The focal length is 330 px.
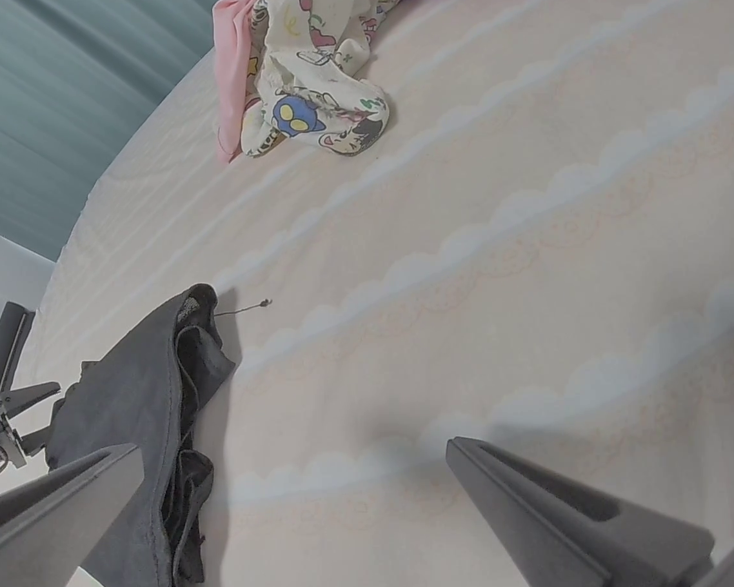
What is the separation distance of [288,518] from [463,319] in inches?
4.80

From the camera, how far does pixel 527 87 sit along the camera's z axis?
171mm

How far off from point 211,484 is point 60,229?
100.34 inches

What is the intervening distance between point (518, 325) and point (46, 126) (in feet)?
7.050

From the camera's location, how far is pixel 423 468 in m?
0.125

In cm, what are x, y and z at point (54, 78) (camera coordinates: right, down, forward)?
(-141.4, -104.6, 94.4)

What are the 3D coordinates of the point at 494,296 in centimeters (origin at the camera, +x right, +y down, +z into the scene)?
(5.3, 0.1, 14.1)

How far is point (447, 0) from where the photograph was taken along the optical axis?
0.250 meters

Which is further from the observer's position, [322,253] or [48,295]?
[48,295]

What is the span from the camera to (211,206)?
0.315 meters

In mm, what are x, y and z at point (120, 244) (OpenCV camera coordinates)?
(-414, -83, 465)

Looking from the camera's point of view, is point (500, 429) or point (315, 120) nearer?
point (500, 429)

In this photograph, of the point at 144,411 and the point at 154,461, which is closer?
the point at 154,461

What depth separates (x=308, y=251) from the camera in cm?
21.0

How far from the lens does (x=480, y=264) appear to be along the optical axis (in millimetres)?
149

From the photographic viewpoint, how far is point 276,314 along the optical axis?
202mm

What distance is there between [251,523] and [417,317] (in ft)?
0.444

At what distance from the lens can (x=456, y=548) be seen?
4.17 inches

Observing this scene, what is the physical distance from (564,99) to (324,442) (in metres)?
0.212

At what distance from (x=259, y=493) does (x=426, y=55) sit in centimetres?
31.6

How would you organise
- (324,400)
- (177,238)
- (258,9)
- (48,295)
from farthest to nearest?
(48,295) > (177,238) > (258,9) > (324,400)

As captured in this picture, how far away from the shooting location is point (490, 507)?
7.5 cm

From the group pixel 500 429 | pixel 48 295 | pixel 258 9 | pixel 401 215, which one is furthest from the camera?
pixel 48 295
